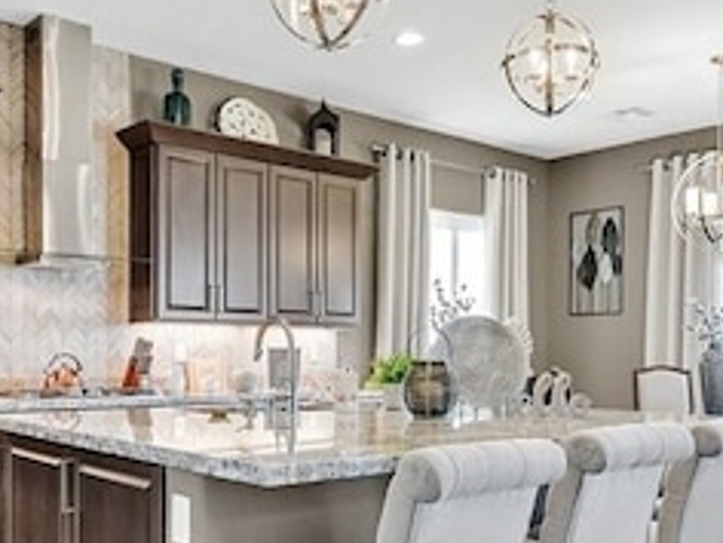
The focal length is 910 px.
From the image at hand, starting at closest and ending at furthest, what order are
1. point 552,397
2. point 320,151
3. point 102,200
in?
point 552,397 < point 102,200 < point 320,151

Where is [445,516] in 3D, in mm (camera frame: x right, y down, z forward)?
(172, 511, 1849)

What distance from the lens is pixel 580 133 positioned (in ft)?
25.9

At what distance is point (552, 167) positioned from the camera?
29.0 ft

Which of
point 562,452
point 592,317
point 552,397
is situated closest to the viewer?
point 562,452

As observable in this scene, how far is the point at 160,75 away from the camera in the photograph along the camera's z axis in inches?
236

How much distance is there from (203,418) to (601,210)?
19.8 ft

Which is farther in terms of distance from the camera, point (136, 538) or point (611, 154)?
point (611, 154)

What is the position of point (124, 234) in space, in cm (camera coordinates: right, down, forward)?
(-151, -22, 571)

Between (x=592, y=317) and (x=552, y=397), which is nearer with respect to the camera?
(x=552, y=397)

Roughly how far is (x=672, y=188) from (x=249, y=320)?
3.80m

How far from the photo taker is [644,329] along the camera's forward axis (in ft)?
25.8

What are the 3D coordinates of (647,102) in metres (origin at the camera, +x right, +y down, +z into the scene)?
(2.08, -1.20, 6.98)

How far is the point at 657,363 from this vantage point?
7598 millimetres

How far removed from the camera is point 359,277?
6988 millimetres

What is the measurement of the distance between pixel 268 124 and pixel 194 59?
2.35 ft

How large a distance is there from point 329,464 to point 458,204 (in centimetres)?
612

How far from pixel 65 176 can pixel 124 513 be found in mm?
3127

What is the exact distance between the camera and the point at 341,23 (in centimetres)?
286

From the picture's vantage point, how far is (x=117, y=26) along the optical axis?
536cm

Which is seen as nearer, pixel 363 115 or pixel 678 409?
pixel 678 409

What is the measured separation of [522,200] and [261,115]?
9.28 feet

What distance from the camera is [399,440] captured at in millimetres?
2449
